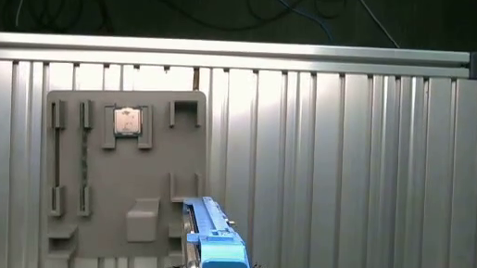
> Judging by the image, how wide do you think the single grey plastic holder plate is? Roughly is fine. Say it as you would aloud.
eight inches
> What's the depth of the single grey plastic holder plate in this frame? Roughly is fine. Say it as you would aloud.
nineteen inches
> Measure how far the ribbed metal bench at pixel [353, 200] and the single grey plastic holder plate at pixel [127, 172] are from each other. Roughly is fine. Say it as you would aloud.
twelve inches
